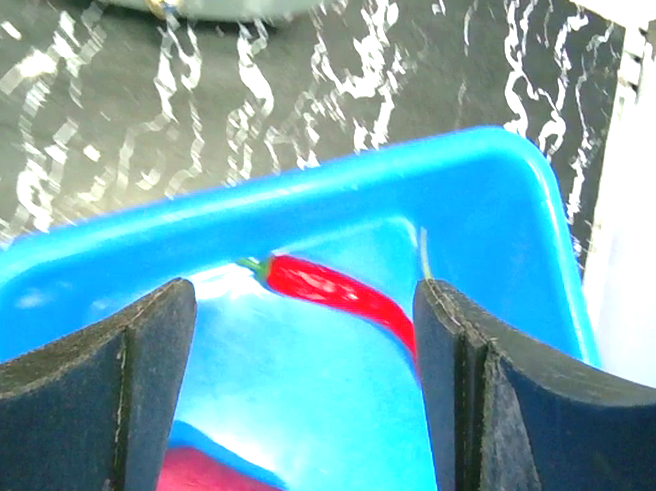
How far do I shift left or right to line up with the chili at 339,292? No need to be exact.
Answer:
right 15 mm
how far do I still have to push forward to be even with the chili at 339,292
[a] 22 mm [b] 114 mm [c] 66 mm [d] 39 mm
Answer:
b
